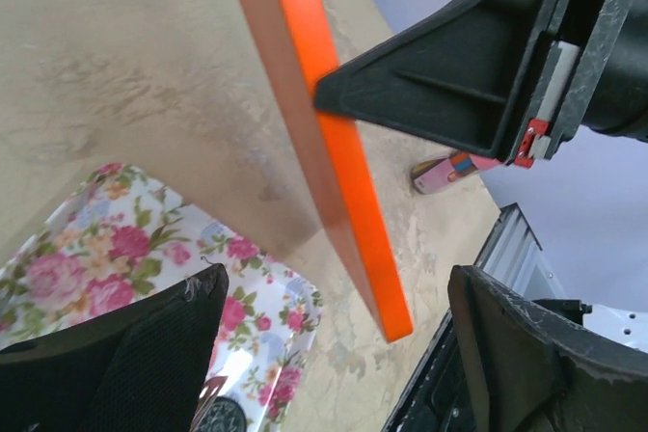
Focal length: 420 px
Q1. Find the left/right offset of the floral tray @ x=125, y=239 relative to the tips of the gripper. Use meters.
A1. For the floral tray @ x=125, y=239: 0.166 meters left.

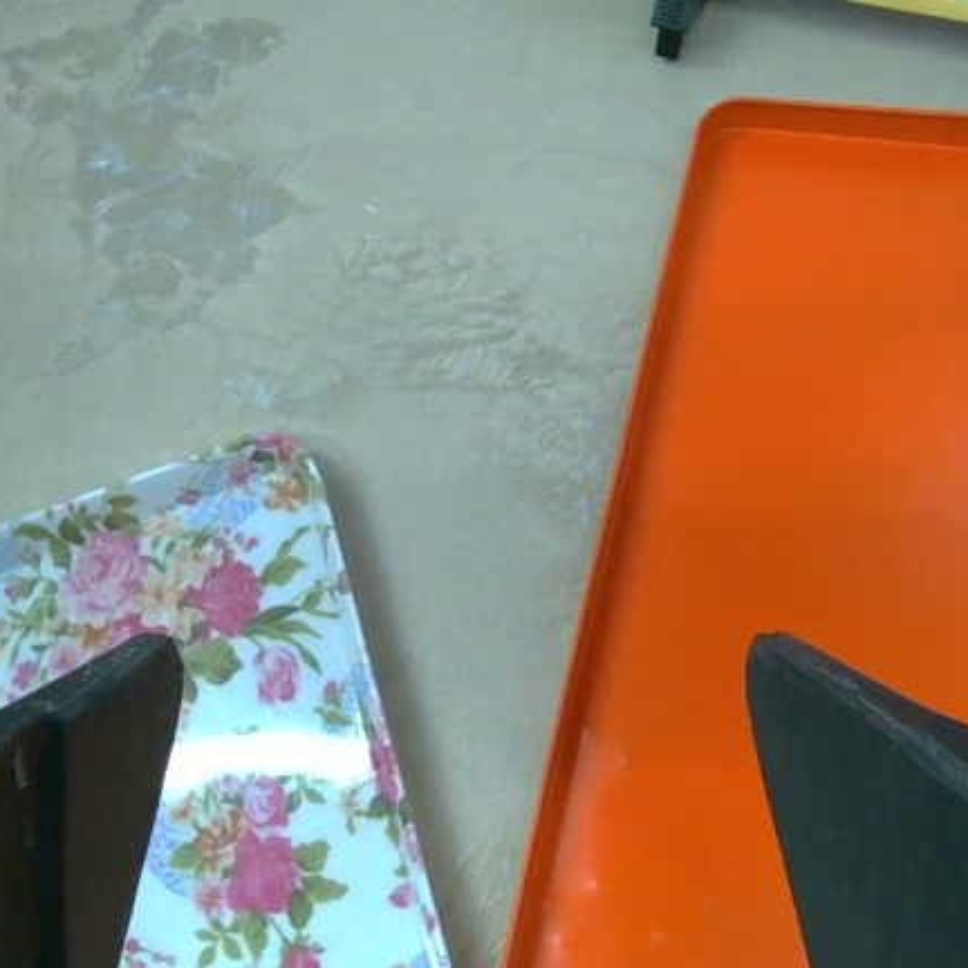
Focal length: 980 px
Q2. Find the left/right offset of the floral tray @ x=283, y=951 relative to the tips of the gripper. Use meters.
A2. For the floral tray @ x=283, y=951: 0.056 meters left.

